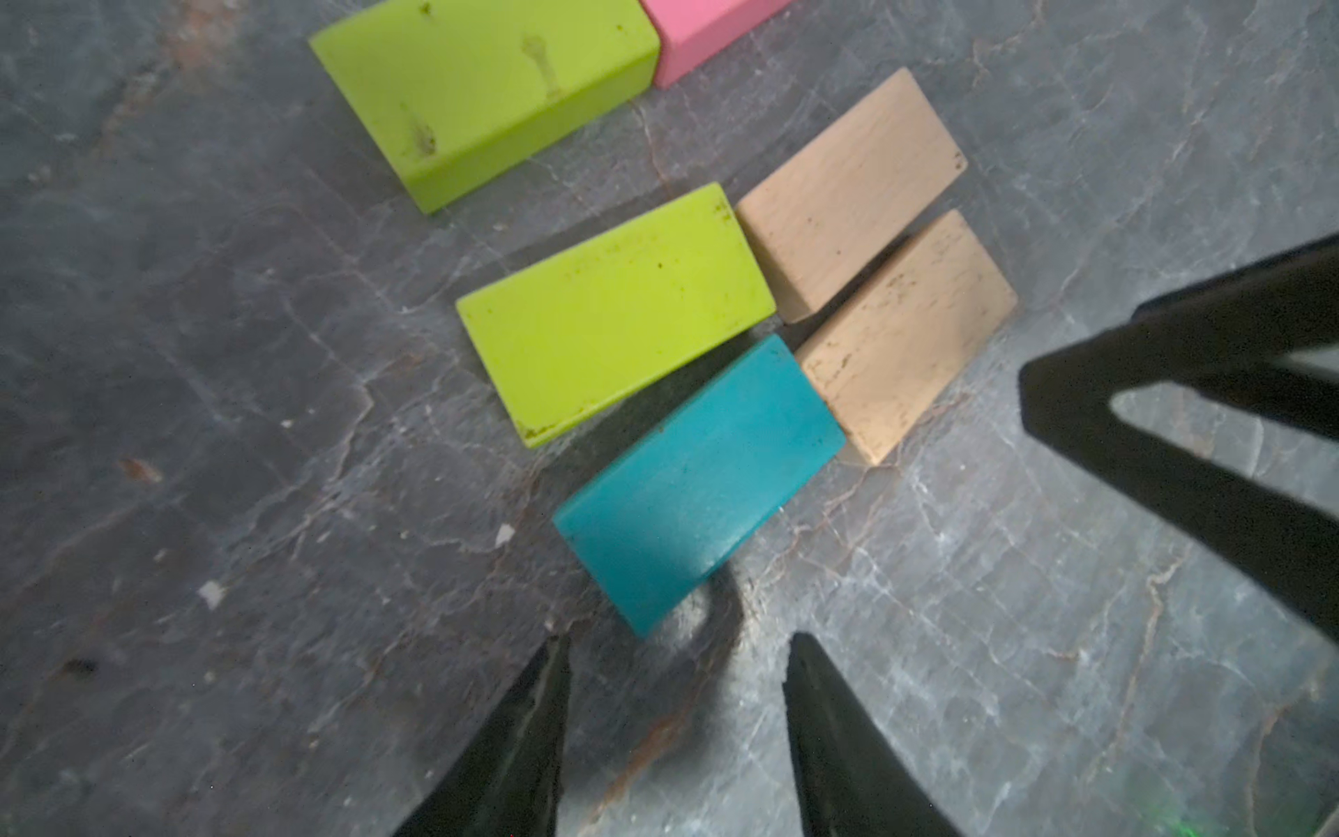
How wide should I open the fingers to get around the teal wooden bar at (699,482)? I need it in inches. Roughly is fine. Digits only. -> 1
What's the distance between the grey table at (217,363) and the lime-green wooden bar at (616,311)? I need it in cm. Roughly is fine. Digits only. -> 8
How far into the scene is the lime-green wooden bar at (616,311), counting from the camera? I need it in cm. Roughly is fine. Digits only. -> 10
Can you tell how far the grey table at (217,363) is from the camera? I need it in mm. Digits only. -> 90
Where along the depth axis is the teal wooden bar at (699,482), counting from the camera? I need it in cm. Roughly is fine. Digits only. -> 10
